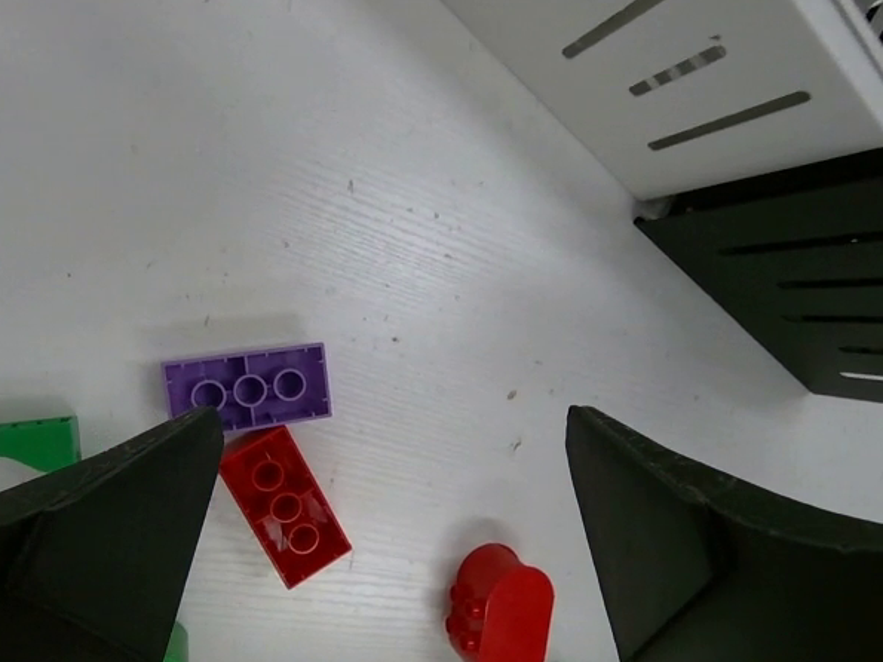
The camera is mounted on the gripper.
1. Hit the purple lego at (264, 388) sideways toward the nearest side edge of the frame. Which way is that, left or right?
Left
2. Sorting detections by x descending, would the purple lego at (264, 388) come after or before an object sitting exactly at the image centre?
After
